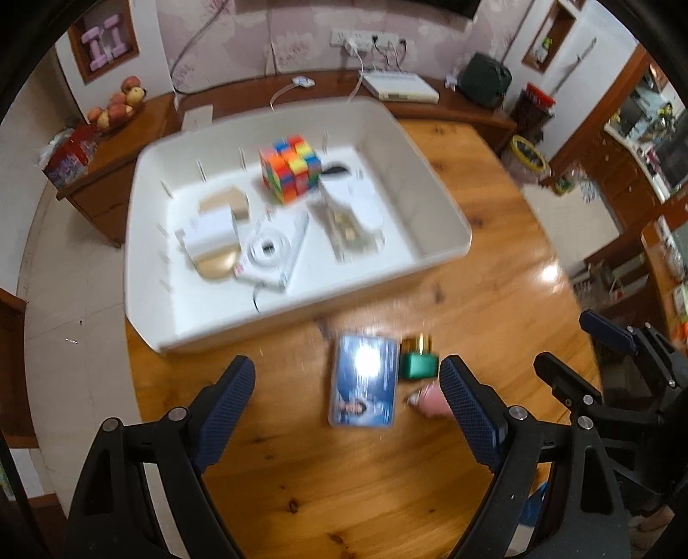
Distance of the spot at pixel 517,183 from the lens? The camera is separated from the spot at pixel 517,183 by 47.3 in.
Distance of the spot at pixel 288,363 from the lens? The camera is separated from the spot at pixel 288,363 by 9.5 in.
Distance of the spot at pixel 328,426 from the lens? The camera is separated from the spot at pixel 328,426 by 8.9 in.
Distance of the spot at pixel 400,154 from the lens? The camera is separated from the spot at pixel 400,154 by 10.9 in.
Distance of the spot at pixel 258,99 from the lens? The camera is separated from the spot at pixel 258,99 by 31.4 in.
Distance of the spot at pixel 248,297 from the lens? The camera is separated from the spot at pixel 248,297 by 10.1 in.
